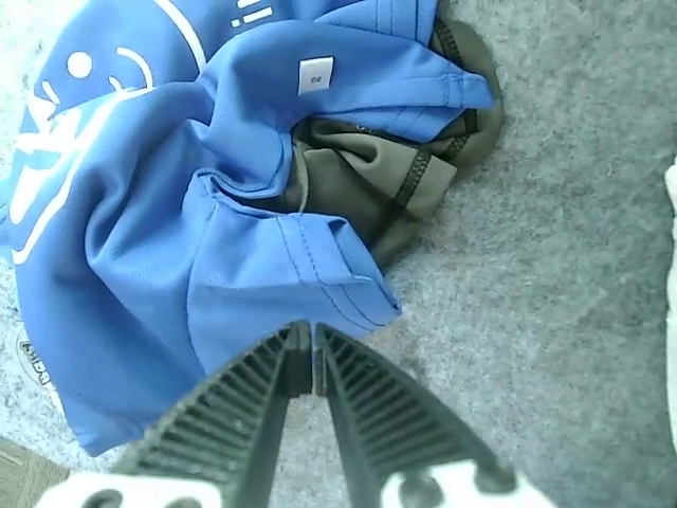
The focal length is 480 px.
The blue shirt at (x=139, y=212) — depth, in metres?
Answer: I'd estimate 0.174 m.
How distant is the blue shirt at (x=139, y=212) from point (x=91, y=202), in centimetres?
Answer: Around 1.6 cm, point to point.
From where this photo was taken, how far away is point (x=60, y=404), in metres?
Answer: The depth is 0.208 m.
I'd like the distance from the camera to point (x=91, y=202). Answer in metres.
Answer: Roughly 0.166 m.
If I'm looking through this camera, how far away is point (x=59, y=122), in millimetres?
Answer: Roughly 185 mm from the viewpoint.
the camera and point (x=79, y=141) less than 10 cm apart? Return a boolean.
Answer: false
